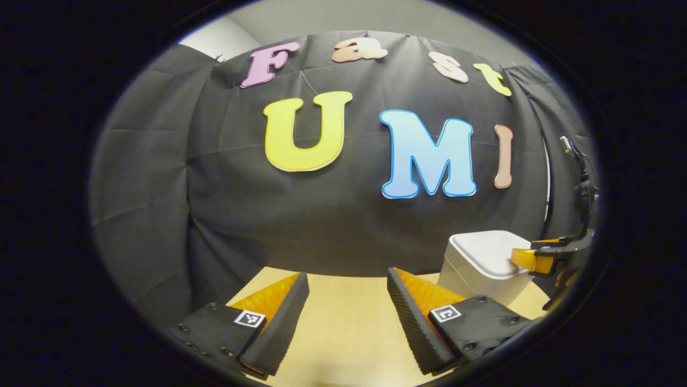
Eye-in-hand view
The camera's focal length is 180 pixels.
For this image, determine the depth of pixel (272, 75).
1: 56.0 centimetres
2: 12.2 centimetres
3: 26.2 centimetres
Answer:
1
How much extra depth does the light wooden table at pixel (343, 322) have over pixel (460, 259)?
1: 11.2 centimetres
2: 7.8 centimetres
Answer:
1
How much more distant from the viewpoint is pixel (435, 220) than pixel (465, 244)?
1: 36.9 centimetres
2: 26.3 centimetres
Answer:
2
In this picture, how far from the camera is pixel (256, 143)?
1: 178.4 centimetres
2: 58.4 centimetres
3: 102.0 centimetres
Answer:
2
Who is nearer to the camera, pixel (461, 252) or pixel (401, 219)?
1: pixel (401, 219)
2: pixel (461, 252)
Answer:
2
